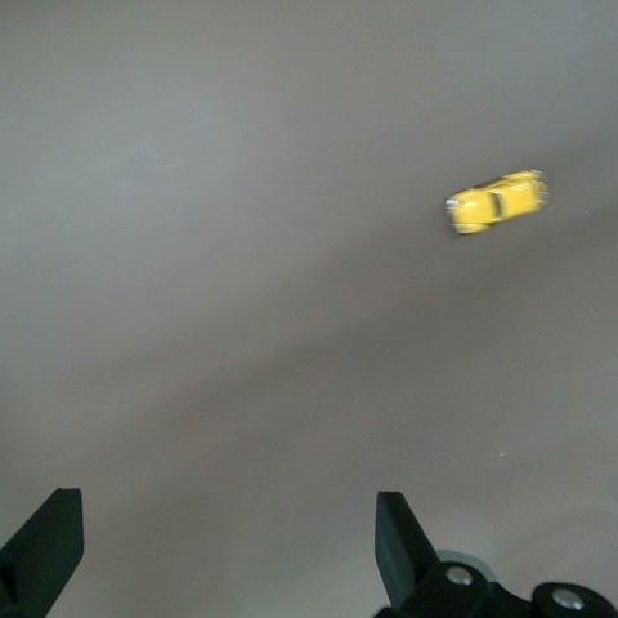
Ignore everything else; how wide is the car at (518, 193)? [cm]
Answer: Roughly 4.5 cm
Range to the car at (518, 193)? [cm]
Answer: Roughly 54.3 cm
